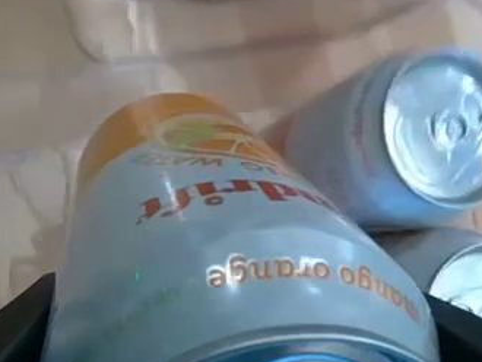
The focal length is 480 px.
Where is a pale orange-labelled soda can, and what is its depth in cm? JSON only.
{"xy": [243, 297], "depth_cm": 6.3}
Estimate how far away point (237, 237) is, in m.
0.069
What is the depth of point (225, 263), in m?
0.066
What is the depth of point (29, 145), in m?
0.268
